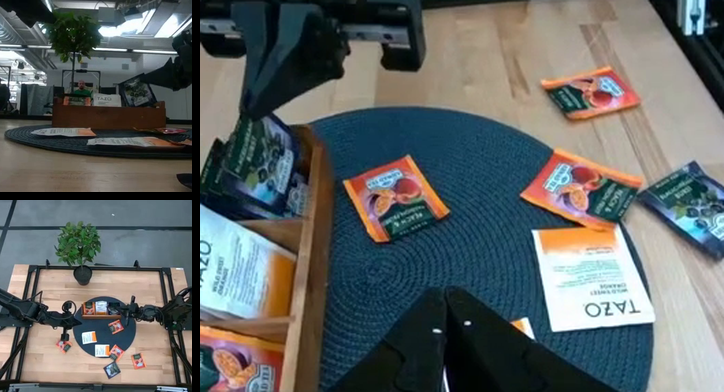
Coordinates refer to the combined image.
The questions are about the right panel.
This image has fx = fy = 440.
Can you see whether the white sachet located at [219, 261] or the round dark mat located at [472, 261] is farther from the camera? The round dark mat
What's the white-and-orange sachet located at [590, 275]'s width? About 6.8 cm
What's the distance to the wooden tray located at [311, 275] from the camera position? About 29.9 cm
